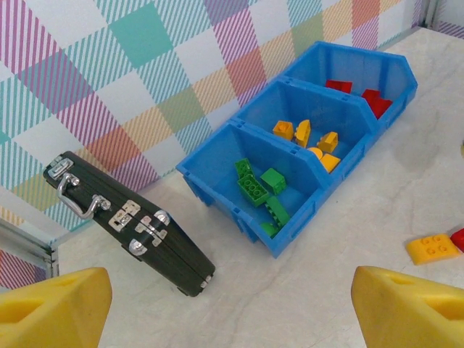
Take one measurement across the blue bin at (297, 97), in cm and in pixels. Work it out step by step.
True size ≈ 24.8 cm
Opposite edges: (261, 91), (349, 173)
Size in pixels = √((349 − 261)² + (173 − 91)²) = 120 px
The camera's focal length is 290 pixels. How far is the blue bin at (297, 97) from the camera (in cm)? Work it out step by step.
Distance from the camera = focal length × true size / size in pixels = 290 × 24.8 / 120 = 59.9 cm
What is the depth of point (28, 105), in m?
0.504
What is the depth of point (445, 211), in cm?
46.2
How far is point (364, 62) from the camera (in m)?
0.614
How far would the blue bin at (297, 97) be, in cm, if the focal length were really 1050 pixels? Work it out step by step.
Distance from the camera = focal length × true size / size in pixels = 1050 × 24.8 / 120 = 217.0 cm
